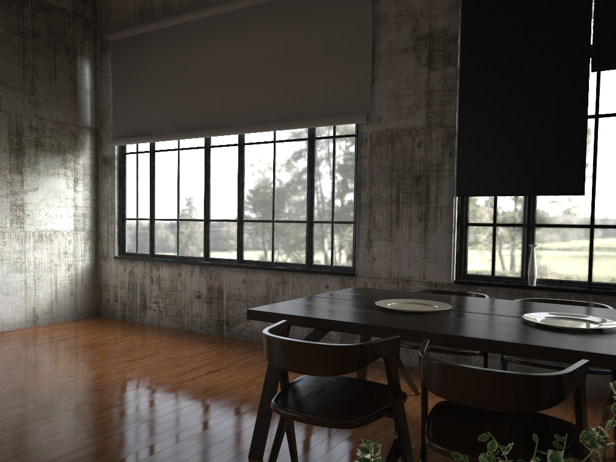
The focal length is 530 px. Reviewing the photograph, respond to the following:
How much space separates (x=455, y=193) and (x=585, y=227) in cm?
129

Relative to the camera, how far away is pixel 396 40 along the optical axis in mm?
5930

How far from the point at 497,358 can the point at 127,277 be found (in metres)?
5.64

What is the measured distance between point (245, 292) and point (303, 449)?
11.9 feet

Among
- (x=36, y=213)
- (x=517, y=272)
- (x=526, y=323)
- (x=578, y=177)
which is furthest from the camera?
(x=36, y=213)

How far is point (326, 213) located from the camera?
658 centimetres

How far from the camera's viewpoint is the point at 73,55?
26.9 ft

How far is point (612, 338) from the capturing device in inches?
111

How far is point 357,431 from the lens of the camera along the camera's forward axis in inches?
160

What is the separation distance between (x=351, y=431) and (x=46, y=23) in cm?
729

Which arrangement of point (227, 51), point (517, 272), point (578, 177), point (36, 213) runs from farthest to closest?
point (36, 213) > point (227, 51) > point (517, 272) > point (578, 177)

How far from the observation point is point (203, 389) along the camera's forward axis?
16.5 feet

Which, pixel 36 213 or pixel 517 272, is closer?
pixel 517 272

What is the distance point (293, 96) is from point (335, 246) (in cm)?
194

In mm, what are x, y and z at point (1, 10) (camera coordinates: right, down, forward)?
(-4169, -3233, 7253)

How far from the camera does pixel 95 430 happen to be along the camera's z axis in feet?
13.1

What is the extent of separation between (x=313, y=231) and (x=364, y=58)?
2121 millimetres

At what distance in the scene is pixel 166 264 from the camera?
26.0 feet

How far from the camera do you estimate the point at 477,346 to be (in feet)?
9.11

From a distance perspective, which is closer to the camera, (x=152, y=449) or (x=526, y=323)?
(x=526, y=323)

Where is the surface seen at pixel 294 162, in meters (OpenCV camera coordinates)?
(-0.17, -1.10, 6.80)

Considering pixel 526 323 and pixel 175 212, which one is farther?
pixel 175 212

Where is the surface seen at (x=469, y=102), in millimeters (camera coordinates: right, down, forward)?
(1682, -1516, 5552)
